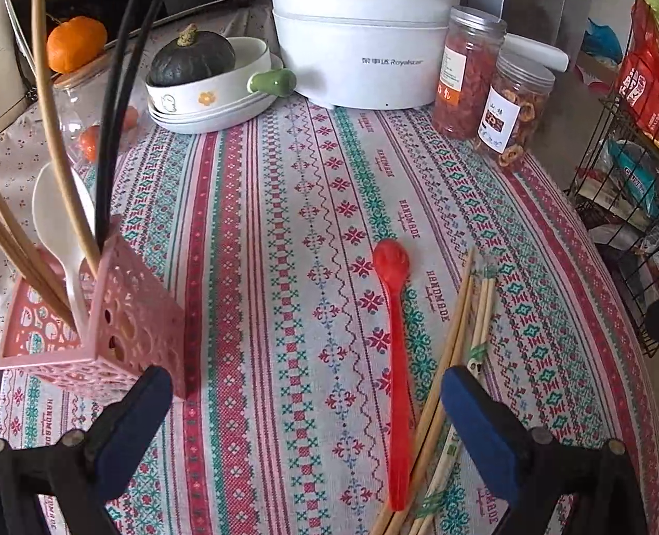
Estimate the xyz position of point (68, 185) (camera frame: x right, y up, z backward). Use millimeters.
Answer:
(-99, 33, -90)

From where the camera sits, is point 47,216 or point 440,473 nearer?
point 47,216

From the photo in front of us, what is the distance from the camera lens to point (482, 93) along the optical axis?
10.20 inches

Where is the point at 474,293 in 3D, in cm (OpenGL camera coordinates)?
(10.6, -1.8, -21.5)

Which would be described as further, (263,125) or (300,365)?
(263,125)

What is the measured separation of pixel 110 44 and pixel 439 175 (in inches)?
19.13

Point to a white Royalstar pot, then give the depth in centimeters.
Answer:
[361,56], 26.5 centimeters

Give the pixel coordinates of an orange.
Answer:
(76, 45)

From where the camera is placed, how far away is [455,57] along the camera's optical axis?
243 mm

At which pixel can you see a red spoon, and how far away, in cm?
[395,357], 18.8 cm

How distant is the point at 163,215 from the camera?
0.844 feet

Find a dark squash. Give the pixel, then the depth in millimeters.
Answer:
(194, 57), 258 millimeters

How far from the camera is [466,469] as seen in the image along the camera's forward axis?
0.489 feet

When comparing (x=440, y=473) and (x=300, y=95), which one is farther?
(x=300, y=95)

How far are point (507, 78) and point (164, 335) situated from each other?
0.331m

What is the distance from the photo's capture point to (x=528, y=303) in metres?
0.208

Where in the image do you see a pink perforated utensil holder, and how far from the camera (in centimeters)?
(112,326), 11.2 centimeters

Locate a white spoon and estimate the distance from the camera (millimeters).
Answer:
[55, 212], 107 millimeters

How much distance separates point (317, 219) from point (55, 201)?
0.187m

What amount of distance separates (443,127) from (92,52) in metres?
0.415

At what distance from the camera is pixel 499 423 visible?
0.226 feet

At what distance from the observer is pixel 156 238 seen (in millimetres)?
243

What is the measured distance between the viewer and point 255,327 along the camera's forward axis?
0.202m
